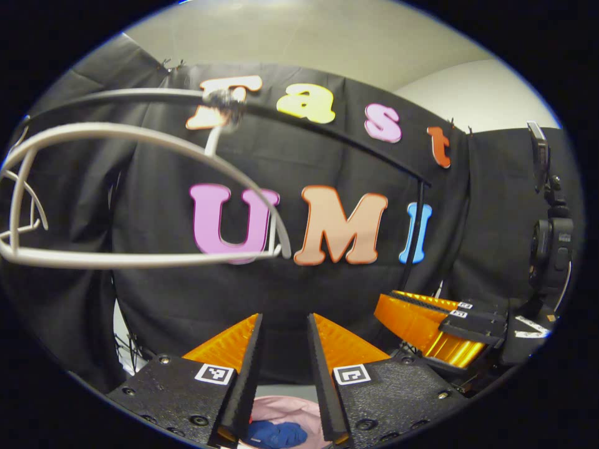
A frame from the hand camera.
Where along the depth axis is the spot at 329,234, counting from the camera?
25.3in
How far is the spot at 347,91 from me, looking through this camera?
26.5in
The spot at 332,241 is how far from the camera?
25.4in
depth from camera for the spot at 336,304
26.6in
